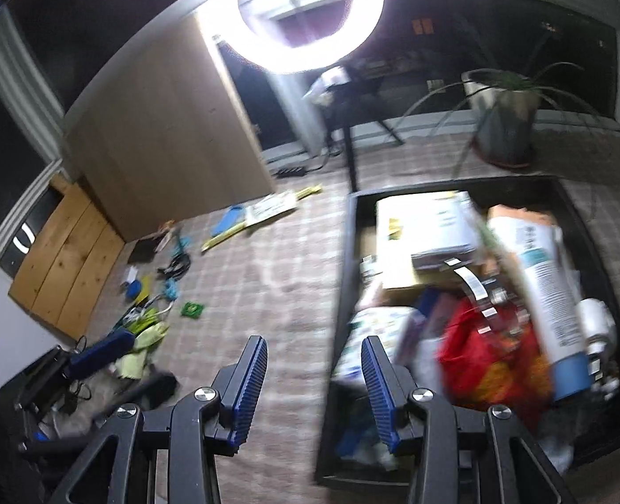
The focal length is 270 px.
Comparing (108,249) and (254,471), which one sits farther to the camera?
(108,249)

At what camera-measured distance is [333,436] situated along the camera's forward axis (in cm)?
20.1

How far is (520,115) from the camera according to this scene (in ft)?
0.91

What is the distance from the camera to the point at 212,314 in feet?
1.29

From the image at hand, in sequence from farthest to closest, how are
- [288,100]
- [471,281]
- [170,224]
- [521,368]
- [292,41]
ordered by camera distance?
[170,224] > [288,100] > [292,41] > [471,281] > [521,368]

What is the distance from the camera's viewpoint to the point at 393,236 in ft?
0.94

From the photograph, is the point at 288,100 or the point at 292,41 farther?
the point at 288,100

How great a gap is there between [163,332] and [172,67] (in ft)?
1.58

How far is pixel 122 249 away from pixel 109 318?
28.5cm

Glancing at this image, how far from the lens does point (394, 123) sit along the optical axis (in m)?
0.54

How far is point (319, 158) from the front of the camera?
562 millimetres

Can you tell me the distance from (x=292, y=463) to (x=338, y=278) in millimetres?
232

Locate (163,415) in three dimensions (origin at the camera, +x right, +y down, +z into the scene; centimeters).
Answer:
(-4.5, 4.9, 6.3)

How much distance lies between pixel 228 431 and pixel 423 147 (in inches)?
20.98

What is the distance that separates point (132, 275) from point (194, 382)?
37.6 centimetres

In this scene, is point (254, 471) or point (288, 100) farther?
point (288, 100)

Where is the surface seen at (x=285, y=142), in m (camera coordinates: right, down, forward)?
(-0.056, -0.246, 0.576)

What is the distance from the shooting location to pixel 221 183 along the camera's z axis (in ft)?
1.72

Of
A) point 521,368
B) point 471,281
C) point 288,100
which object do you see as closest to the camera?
point 521,368

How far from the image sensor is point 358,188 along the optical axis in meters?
0.44

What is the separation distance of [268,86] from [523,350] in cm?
57.2

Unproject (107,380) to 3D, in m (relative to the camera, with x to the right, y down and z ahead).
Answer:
(-0.413, 0.249, 0.390)

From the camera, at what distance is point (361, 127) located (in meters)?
0.57
